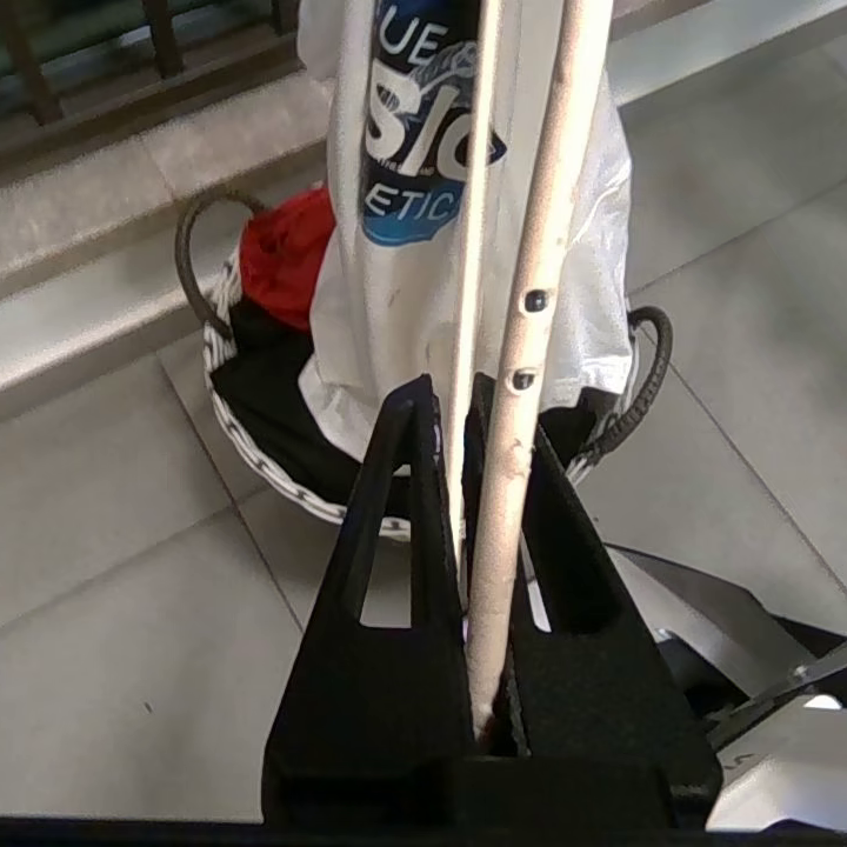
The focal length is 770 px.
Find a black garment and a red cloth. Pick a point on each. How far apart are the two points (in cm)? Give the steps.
Black garment: at (254, 380), depth ≈ 64.9 cm
Red cloth: at (285, 237), depth ≈ 68.3 cm
Difference across the image ≈ 13.2 cm
Depth difference = 68.3 - 64.9 = 3.4 cm
Straight-line distance = √(difference across the image² + depth difference²) = √(13.2² + 3.4²) = 13.6 cm
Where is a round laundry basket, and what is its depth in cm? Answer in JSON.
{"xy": [614, 427], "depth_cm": 60.4}
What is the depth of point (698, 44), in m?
1.091
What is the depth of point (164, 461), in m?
0.961
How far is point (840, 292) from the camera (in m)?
1.096
